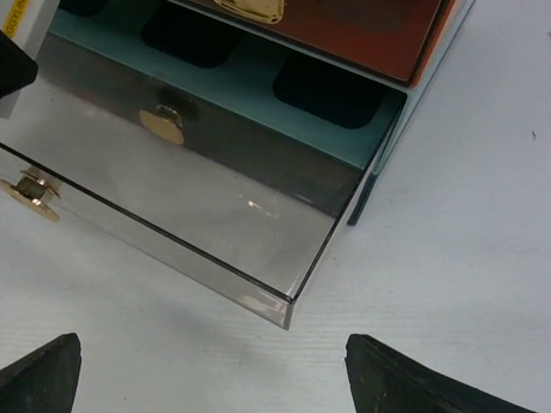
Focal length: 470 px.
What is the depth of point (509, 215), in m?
0.364
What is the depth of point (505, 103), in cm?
39.4
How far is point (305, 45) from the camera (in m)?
0.230
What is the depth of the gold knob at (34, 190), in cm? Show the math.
True span: about 1.9 cm
Endpoints: (24, 205), (43, 179)
Apparent span = sqrt((43 - 24)^2 + (205 - 179)^2) = 32 px
Distance = focal length * true span / apparent span = 470 * 1.9 / 32 = 27.9 cm
